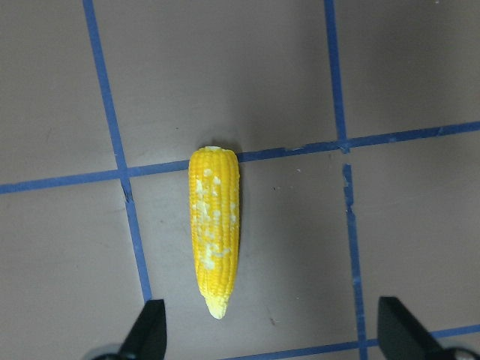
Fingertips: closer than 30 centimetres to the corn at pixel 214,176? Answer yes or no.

Yes

